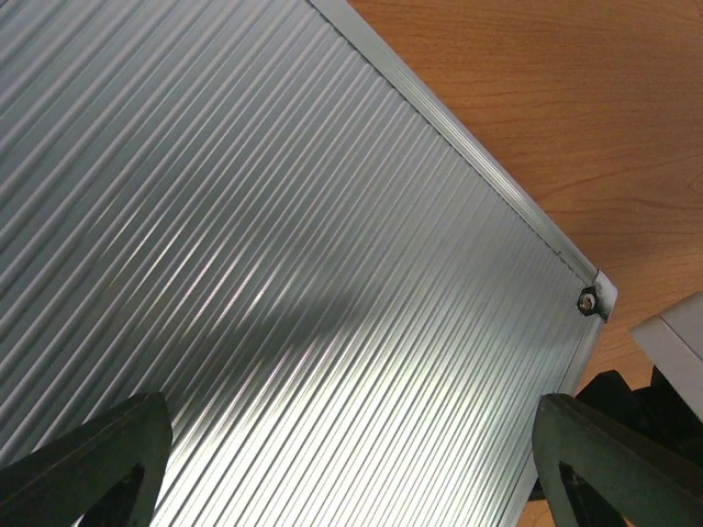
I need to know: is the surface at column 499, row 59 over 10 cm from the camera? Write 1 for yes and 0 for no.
1

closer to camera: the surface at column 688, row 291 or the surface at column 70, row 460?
The surface at column 70, row 460 is closest.

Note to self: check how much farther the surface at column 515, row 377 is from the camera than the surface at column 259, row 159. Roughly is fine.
Close to 3 cm.

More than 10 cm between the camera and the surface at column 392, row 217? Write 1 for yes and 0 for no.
1

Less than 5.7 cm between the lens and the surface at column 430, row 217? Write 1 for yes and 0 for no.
0

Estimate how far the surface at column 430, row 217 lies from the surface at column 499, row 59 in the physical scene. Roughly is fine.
About 12 cm, straight-line.

